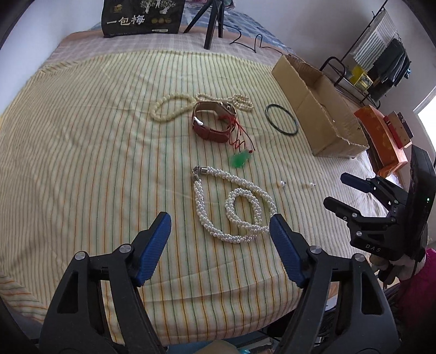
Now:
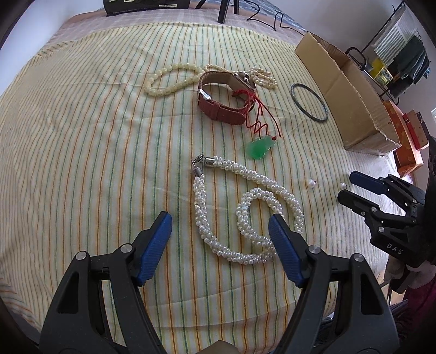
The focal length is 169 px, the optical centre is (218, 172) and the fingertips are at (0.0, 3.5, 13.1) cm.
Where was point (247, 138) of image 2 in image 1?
[230, 152]
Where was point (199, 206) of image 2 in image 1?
[199, 201]
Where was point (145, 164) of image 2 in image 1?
[157, 173]
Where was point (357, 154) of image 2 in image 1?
[325, 159]
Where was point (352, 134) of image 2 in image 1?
[319, 143]
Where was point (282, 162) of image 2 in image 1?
[258, 169]
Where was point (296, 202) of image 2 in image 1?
[270, 197]
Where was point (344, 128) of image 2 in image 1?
[313, 138]
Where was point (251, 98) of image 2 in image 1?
[232, 122]
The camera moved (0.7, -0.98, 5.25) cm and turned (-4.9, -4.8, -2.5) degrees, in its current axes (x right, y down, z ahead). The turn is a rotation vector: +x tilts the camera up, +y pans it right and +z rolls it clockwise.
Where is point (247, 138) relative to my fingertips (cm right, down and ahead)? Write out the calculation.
Match in image 1: (230, 152)
Lens distortion: small
With the camera's turn undone = (230, 152) rotated by (4.9, 4.8, 2.5) degrees = (246, 138)
Shift in x = 246 - 247 = -1 px, too small to triangulate
Estimated depth ≈ 15.2 cm
Right of the camera = (x - centre x) × depth / focal length = (247 - 218) × 15.2 / 169 = 2.6 cm
Down from the camera = (y - centre y) × depth / focal length = (138 - 172) × 15.2 / 169 = -3.1 cm
From the fingertips = (right, down, depth) - fingertips = (2.6, -3.1, 15.2) - (0.0, 3.5, 13.1) = (2.6, -6.6, 2.1) cm
Between the fingers? no
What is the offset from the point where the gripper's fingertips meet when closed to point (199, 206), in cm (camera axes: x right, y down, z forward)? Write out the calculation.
Match in image 1: (199, 201)
Lens distortion: small
With the camera's turn undone = (199, 201) rotated by (4.9, 4.8, 2.5) degrees = (212, 186)
Shift in y = 186 - 206 = -20 px
Pixels from centre = 186 - 172 = 14 px
Depth = (focal length × move down - pixels from centre × move ahead) / shift = (169 × (-0.98) - 14 × 5.25) / (-20) = (-165.62 - 73.5) / (-20) = -239.12 / (-20) = 12.0 cm
Right of the camera = (x - centre x) × depth / focal length = (199 - 218) × 12.0 / 169 = -1.3 cm
Down from the camera = (y - centre y) × depth / focal length = (206 - 172) × 12.0 / 169 = 2.4 cm
From the fingertips = (right, down, depth) - fingertips = (-1.3, 2.4, 12.0) - (0.0, 3.5, 13.1) = (-1.3, -1.1, -1.1) cm
Between the fingers? maybe
